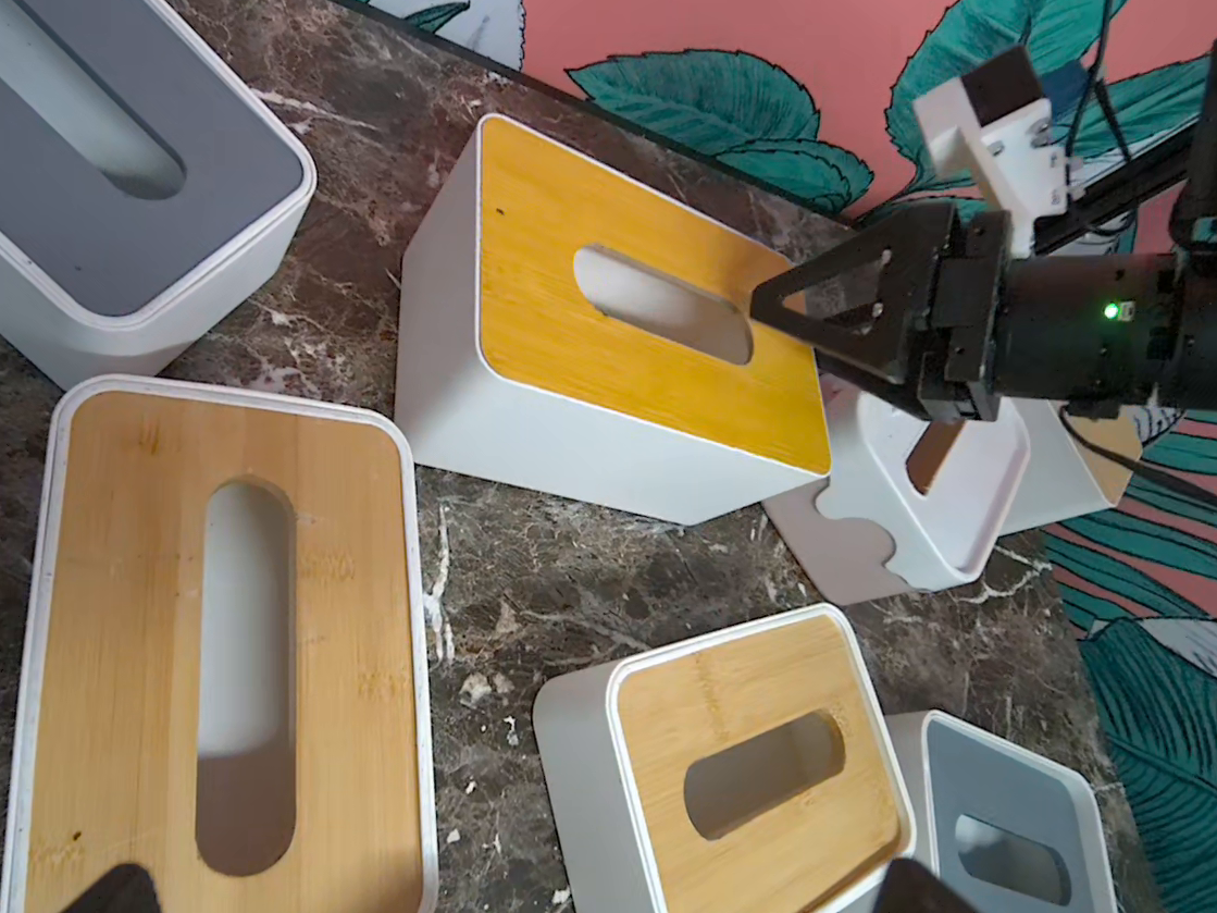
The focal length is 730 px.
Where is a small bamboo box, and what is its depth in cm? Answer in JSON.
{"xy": [225, 732], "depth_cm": 24.0}
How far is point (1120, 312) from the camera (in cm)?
27.4
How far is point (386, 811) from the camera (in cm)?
24.3
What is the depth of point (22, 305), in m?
0.252
